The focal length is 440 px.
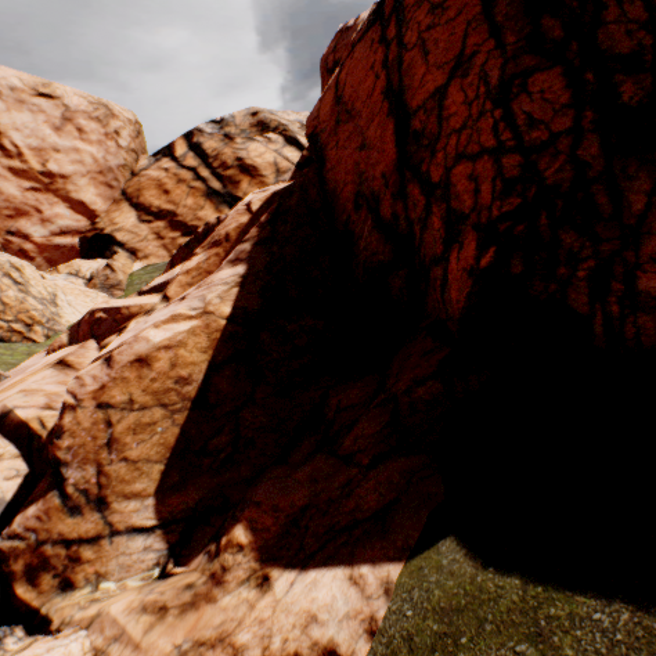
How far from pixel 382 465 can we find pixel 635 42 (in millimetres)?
9945

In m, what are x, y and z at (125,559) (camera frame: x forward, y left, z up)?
(9.82, 4.24, -4.83)

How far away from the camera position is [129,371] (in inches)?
457

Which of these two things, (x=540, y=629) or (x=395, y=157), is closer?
(x=540, y=629)

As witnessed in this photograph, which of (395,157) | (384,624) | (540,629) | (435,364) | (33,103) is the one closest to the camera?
(540,629)

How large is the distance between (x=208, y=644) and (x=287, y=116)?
150 ft

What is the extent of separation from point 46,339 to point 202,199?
17.9 m

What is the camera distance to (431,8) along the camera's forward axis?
36.2 feet

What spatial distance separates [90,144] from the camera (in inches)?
1445

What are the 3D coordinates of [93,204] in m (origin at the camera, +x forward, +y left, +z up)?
(36.37, 19.13, 10.27)

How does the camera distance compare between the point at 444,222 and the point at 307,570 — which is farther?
the point at 444,222

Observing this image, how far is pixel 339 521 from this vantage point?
26.8 ft

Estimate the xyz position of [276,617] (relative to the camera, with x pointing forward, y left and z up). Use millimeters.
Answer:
(7300, 795, -4517)

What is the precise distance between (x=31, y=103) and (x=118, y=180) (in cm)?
785

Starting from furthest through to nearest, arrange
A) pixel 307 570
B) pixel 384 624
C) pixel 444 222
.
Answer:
pixel 444 222 → pixel 307 570 → pixel 384 624

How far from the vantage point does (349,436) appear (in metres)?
9.42

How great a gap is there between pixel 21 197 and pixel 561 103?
37152 millimetres

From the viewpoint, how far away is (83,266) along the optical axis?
31.1 m

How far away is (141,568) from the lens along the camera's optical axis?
965 centimetres

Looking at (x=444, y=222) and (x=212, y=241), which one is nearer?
(x=444, y=222)

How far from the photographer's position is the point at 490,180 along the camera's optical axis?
914cm

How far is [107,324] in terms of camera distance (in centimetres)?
1830

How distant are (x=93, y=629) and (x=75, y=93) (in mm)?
41233
